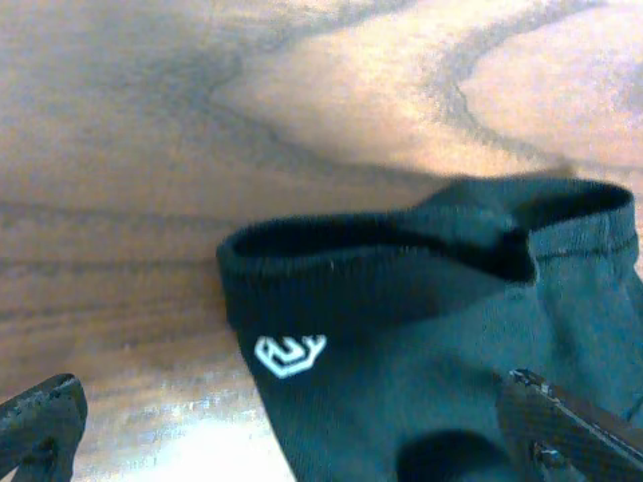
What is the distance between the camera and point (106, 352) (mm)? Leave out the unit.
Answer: 111
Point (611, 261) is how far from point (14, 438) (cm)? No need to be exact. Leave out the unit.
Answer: 19
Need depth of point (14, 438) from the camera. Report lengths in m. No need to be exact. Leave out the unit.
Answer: 0.07
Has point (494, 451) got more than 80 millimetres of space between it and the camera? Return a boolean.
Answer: True
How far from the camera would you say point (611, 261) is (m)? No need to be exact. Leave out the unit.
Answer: 0.17
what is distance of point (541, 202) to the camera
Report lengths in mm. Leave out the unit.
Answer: 165
